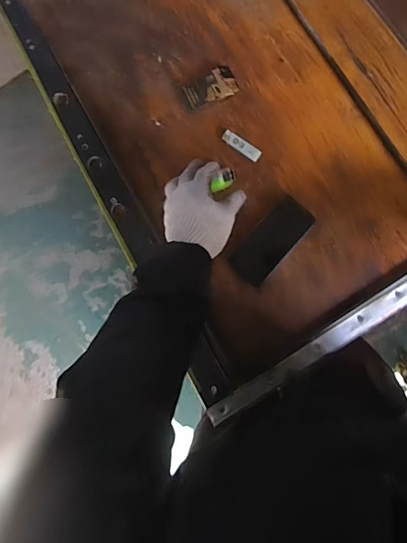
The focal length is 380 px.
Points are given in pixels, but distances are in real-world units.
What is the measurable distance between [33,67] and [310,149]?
0.557 meters

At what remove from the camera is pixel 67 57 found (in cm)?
69.5

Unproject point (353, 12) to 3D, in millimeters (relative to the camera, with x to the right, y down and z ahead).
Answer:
(290, -498, 607)

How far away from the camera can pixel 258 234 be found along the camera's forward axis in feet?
2.150

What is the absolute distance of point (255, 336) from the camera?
0.667 m

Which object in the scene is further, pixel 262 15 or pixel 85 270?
pixel 85 270

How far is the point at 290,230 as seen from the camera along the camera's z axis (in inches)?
25.66

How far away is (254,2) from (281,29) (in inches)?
3.29

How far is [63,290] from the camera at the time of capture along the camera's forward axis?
1.515 meters

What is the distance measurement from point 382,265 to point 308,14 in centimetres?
50.2

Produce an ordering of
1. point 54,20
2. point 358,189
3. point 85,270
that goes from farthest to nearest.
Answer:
point 85,270
point 54,20
point 358,189

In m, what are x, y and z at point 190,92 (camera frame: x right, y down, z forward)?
(-0.026, -0.336, 0.657)

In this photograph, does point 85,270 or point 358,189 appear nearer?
point 358,189

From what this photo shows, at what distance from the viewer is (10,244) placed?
1.539 m

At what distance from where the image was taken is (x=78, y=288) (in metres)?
1.491

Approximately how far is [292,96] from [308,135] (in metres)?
0.084

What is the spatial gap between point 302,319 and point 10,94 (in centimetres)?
151.1

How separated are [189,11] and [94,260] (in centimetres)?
100.9

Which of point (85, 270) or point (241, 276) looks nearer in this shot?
point (241, 276)

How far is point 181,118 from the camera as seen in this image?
0.675 metres

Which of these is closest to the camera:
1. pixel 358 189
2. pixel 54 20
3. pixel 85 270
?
pixel 358 189

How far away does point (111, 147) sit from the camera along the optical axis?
2.250 feet

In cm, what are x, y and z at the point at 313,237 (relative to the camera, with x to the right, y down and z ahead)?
(19.4, -6.3, 64.7)
